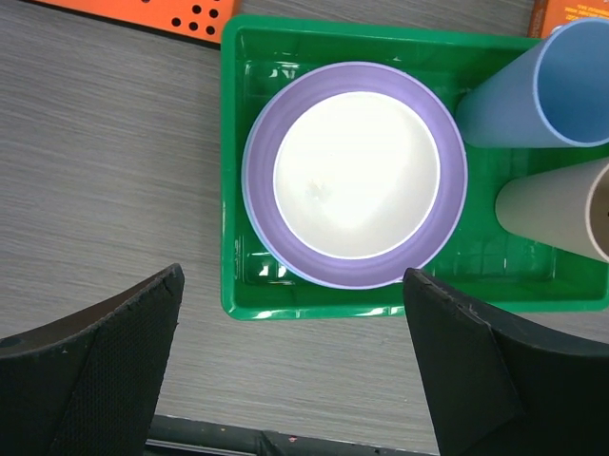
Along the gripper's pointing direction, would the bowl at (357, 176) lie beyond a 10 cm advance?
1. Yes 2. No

1. Yes

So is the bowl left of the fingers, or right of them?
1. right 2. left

1. right

